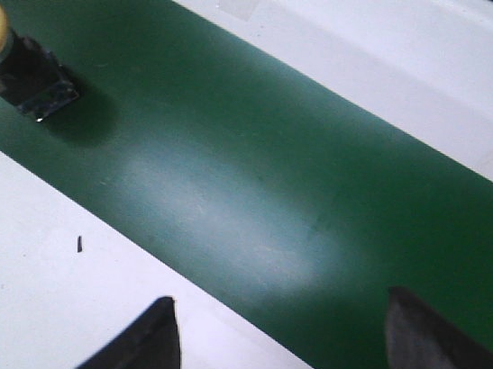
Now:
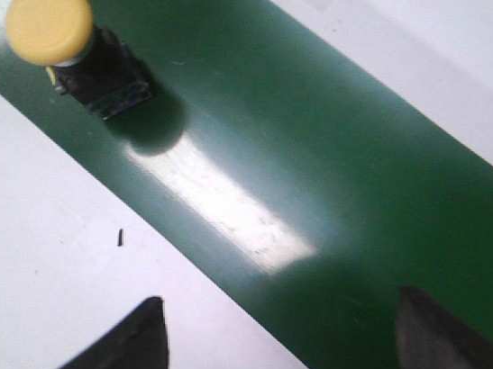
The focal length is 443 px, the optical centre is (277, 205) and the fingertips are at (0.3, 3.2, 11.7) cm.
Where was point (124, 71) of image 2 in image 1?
[46, 70]
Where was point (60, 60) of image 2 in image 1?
out of view
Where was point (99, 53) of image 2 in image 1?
[19, 56]
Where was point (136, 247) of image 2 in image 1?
[95, 251]
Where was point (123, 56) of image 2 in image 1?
[44, 58]
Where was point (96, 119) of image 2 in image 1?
[30, 120]
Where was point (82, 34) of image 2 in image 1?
out of view
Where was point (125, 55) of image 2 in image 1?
[48, 58]
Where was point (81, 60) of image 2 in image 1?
[1, 62]
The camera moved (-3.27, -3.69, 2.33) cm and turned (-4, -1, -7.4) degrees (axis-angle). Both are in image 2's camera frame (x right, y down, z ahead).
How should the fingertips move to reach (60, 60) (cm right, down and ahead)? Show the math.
Match in image 1: out of view, so can't triangulate
Depth ≈ 16.2 cm
Right of the camera ≈ -7.8 cm
Down from the camera ≈ -5.2 cm
Offset = (right, down, depth) - fingertips = (-7.8, -5.2, 16.2) - (0.3, 3.2, 11.7) = (-8.1, -8.4, 4.5) cm
Between the fingers? no
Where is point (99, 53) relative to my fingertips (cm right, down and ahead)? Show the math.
Match in image 1: (19, 56)
Lens distortion: small
With the camera's turn undone = (19, 56) rotated by (4, 1, 7.4) degrees = (46, -10)
Shift in y = -10 - 53 = -63 px
Pixels from centre = -10 - 205 = -215 px
Depth = (focal length · move down - pixels from centre · move ahead) / shift = (443 · (-3.69) - (-215) · 2.33) / (-63) = (-1634.67 - (-500.95)) / (-63) = -1133.72 / (-63) = 18.0 cm
Right of the camera = (x - centre x) · depth / focal length = (99 - 277) · 18.0 / 443 = -7.2 cm
Down from the camera = (y - centre y) · depth / focal length = (53 - 205) · 18.0 / 443 = -6.2 cm
Offset = (right, down, depth) - fingertips = (-7.2, -6.2, 18.0) - (0.3, 3.2, 11.7) = (-7.5, -9.4, 6.3) cm
Between the fingers? no
